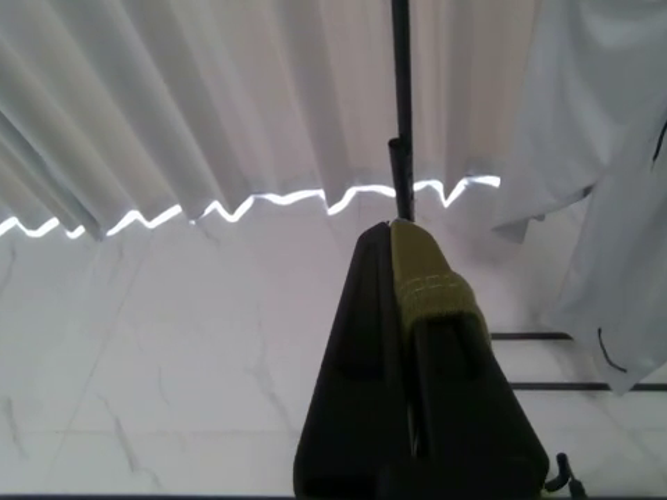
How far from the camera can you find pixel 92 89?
1357 millimetres

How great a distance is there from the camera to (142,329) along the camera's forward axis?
57.36 inches

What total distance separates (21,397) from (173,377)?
474mm

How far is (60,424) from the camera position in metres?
1.314

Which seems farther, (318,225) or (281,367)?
(318,225)

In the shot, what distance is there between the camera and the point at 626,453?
1.011 metres

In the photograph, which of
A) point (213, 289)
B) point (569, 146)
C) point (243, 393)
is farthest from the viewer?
point (213, 289)

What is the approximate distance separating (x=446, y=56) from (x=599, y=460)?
3.493 ft

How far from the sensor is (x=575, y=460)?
1.025 metres

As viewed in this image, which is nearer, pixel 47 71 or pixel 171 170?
pixel 47 71

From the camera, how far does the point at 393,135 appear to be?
146.5cm

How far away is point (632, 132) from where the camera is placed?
617 mm

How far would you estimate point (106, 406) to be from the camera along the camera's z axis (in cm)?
132.2

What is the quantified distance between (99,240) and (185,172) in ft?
1.494

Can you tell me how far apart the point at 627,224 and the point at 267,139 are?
3.516 ft

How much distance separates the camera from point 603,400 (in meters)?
1.083

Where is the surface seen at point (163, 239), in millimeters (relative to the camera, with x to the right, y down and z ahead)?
(-619, -38, 1690)

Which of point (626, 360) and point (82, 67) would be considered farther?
point (82, 67)

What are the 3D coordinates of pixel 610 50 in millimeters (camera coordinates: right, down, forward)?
(367, -264, 580)

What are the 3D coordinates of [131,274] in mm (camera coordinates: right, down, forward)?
(-700, 85, 1610)

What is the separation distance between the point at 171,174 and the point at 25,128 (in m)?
0.432

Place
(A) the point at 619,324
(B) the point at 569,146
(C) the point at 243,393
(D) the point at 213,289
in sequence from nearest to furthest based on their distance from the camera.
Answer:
(B) the point at 569,146, (A) the point at 619,324, (C) the point at 243,393, (D) the point at 213,289

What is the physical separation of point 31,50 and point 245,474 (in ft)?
4.089
